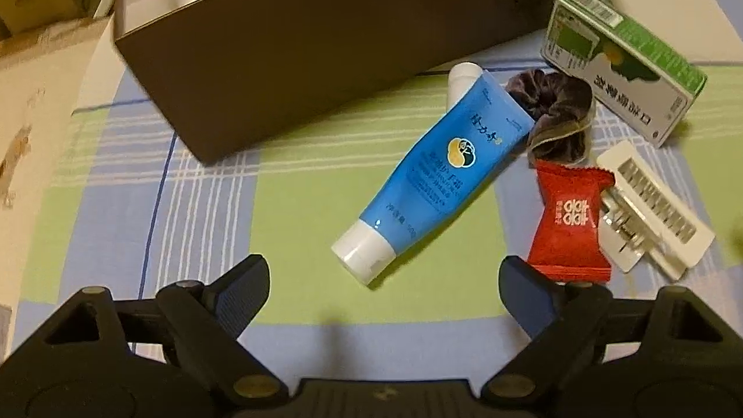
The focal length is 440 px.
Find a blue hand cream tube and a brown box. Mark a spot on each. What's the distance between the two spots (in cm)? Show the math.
Blue hand cream tube: at (432, 182), depth ≈ 23.5 cm
Brown box: at (248, 27), depth ≈ 20.8 cm
Difference in the image plane ≈ 12.4 cm
Depth difference = 23.5 - 20.8 = 2.7 cm
Straight-line distance = sqrt(difference in the image plane^2 + depth difference^2) = sqrt(12.4^2 + 2.7^2) = 12.7 cm
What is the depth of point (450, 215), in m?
0.248
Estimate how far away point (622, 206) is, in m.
0.215
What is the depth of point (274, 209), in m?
0.258
